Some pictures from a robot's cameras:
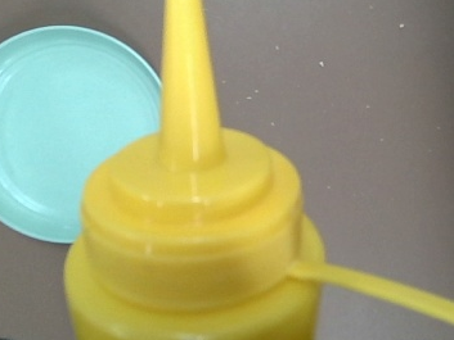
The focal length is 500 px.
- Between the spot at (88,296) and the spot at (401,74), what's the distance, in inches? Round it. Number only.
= 18
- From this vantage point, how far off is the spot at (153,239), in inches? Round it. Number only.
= 3
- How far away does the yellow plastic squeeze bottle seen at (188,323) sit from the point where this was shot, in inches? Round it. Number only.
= 3
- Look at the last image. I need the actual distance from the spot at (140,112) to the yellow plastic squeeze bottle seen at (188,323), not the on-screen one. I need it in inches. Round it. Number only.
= 16
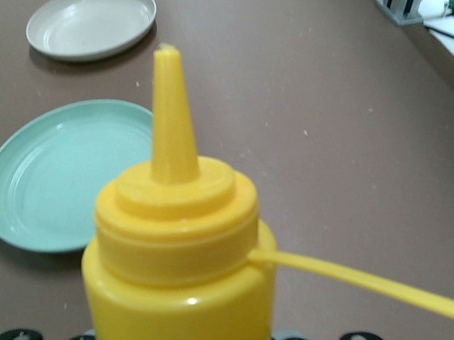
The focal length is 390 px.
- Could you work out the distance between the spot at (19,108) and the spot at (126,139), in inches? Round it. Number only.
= 7
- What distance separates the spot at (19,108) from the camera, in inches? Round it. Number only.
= 20
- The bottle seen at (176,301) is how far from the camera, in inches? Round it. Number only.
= 3
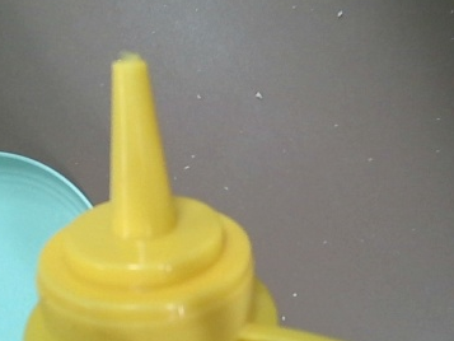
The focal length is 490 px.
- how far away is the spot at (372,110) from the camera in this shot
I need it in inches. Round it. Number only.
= 15
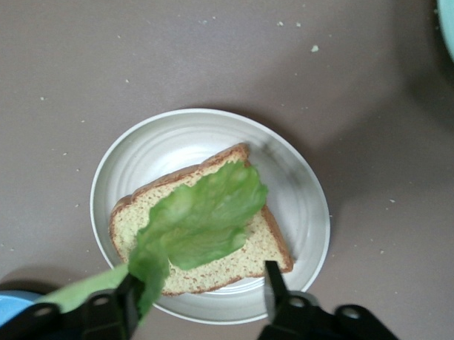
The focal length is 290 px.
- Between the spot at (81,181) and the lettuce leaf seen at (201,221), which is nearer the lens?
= lettuce leaf seen at (201,221)
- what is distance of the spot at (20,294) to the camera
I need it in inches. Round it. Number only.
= 12
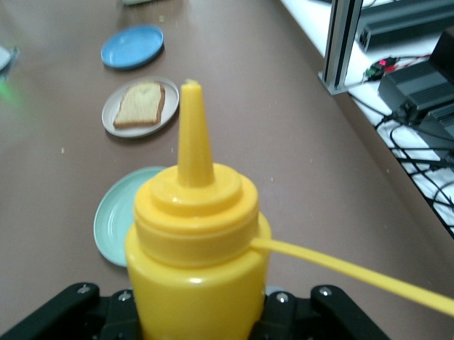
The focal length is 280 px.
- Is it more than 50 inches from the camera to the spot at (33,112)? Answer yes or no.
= No
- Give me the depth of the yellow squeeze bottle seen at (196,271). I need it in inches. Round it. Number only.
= 3
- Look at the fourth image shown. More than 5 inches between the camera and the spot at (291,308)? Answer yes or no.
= No
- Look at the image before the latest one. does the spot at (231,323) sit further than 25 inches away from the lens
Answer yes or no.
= No
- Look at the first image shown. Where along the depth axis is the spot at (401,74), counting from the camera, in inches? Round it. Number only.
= 19
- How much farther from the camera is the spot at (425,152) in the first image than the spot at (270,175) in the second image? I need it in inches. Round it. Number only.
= 4
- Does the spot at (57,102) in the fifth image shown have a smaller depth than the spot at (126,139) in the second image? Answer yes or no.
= No
